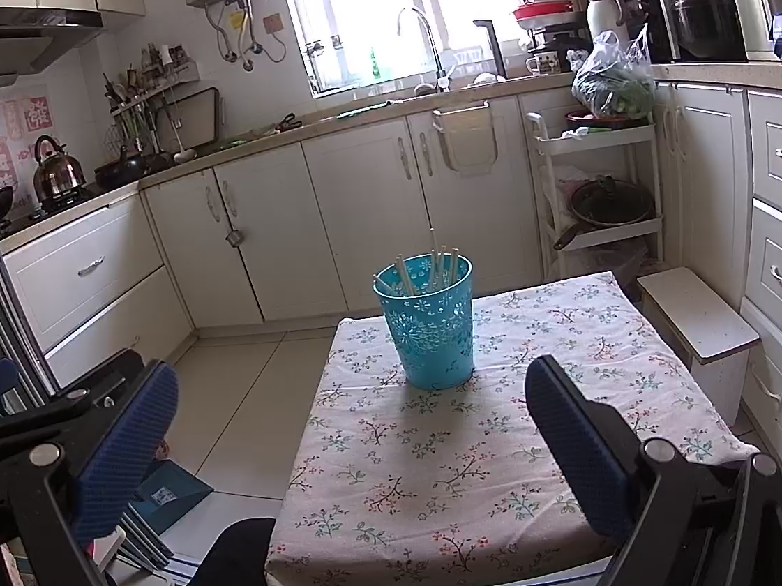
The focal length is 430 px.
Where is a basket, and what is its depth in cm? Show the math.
Position in the image: (431, 326)
Opposite edges: (390, 331), (471, 320)
Apparent size = √((471 − 390)² + (331 − 320)²) = 82 px
Real size ≈ 10.7 cm
Depth = focal length × real size / apparent size = 430 × 10.7 / 82 = 56.1 cm
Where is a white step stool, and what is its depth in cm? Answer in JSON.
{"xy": [710, 338], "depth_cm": 62.5}
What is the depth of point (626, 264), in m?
1.125
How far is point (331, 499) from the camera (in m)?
0.416
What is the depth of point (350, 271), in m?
1.563
